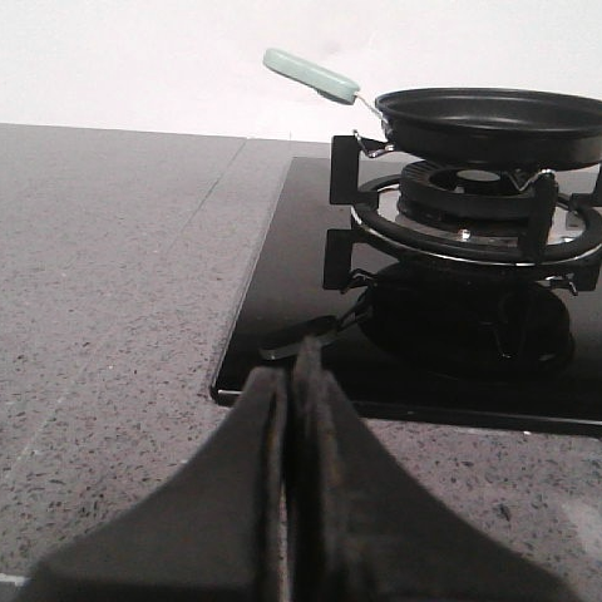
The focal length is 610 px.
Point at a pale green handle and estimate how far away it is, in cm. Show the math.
Position in the image: (335, 87)
Endpoints: (263, 57), (356, 95)
Span in pixels = √((356 − 263)² + (95 − 57)²) = 100 px
Real span ≈ 6.3 cm
Distance = focal length × real span / span in pixels = 610 × 6.3 / 100 = 38.4 cm
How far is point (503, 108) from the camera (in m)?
0.488
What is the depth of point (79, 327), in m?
0.304
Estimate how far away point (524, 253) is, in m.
0.382
